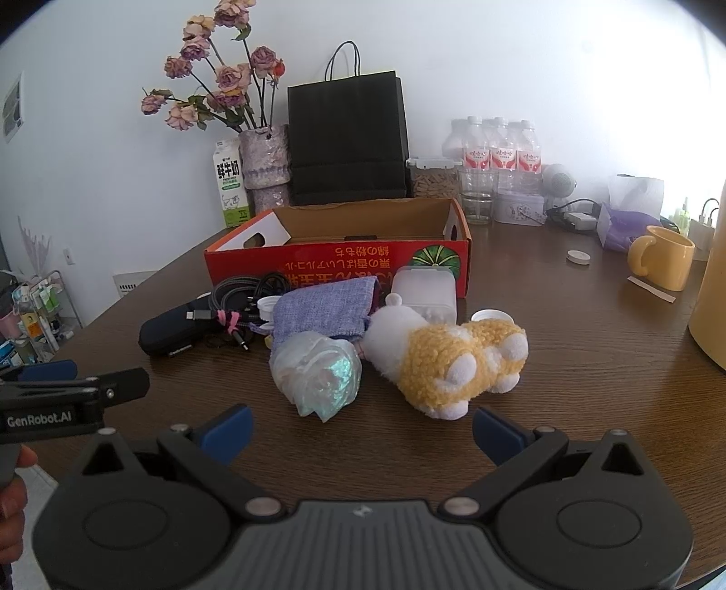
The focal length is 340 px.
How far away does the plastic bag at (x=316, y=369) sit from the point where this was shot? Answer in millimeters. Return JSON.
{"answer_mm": 218}
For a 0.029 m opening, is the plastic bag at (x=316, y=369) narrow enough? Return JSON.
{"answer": false}
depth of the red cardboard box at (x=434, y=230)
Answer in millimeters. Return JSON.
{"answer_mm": 568}
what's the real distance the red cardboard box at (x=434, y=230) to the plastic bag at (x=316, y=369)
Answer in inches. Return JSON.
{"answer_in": 17.0}
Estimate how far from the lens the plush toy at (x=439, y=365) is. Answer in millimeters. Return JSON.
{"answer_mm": 205}
